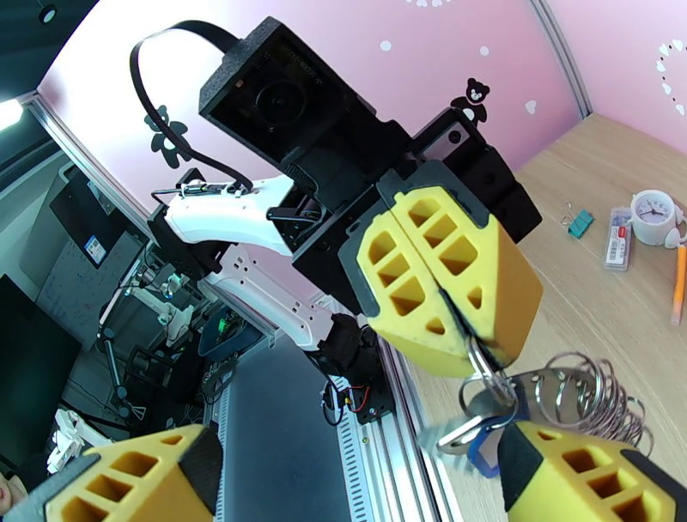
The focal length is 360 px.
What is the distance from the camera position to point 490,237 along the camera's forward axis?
0.095 metres

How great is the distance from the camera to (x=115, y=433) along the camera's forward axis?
2.423 meters

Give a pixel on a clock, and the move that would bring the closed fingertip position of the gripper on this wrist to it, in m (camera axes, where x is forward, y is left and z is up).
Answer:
[655,209], offset (0.315, -0.472, 0.146)

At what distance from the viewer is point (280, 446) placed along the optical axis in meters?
0.640

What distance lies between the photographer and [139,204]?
0.733m

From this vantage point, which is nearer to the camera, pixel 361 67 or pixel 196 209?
pixel 196 209

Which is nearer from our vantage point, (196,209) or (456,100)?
(196,209)

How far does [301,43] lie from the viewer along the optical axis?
0.321 ft

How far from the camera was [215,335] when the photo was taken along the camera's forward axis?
3.511ft

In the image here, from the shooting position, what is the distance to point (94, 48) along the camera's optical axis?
50.1 cm

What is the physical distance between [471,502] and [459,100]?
0.775 meters

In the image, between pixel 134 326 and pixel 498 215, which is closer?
pixel 498 215

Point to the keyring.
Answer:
(485, 367)

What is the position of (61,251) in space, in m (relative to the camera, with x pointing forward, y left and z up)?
(2.583, 2.907, 0.192)

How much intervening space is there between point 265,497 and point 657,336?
70.1 cm

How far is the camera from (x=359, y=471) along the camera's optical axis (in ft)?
1.647

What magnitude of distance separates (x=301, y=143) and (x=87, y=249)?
35.22 inches

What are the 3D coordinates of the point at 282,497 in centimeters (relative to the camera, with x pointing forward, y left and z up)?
(54.2, 13.3, -40.9)

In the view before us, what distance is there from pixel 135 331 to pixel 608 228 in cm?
402.2
